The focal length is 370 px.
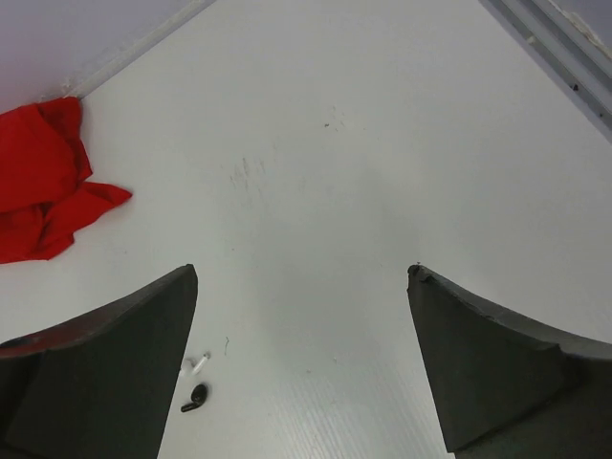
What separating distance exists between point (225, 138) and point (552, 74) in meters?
0.32

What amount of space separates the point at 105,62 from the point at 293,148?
299 mm

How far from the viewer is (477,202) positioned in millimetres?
310

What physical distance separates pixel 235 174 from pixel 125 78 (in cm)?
23.3

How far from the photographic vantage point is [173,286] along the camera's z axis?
0.12 metres

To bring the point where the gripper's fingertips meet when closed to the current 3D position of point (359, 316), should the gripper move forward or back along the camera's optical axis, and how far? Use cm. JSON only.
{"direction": "forward", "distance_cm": 16.9}

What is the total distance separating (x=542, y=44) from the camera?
1.072ft

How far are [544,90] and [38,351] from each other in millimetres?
382

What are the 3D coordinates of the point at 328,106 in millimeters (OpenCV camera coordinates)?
(23, -126, 379)

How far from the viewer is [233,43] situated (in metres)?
0.44

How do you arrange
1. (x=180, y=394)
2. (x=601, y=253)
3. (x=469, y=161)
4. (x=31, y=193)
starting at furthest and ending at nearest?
(x=31, y=193) > (x=180, y=394) > (x=469, y=161) > (x=601, y=253)

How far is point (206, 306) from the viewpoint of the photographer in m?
0.37

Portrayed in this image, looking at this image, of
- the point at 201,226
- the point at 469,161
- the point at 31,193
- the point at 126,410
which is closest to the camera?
the point at 126,410

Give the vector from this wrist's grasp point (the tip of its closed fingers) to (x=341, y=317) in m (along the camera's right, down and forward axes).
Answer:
(0.033, 0.059, 0.174)

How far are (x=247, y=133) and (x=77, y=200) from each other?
212mm

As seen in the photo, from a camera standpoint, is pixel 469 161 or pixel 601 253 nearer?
pixel 601 253

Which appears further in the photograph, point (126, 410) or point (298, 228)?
point (298, 228)

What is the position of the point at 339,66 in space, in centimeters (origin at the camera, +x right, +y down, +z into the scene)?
(3.5, -17.1, 38.7)

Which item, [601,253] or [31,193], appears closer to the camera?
[601,253]

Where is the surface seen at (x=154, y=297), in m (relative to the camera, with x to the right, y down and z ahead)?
(-0.044, 0.019, 0.108)

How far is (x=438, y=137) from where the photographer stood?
1.099 ft

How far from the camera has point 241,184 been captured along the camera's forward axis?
1.279ft

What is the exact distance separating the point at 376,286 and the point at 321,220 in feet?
0.26

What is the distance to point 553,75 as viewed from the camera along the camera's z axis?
0.32 m

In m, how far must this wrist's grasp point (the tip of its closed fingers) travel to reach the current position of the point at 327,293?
0.19

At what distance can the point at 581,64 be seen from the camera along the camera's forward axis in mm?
312

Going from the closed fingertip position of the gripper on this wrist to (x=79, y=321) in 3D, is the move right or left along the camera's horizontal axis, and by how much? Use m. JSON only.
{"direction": "left", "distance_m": 0.053}
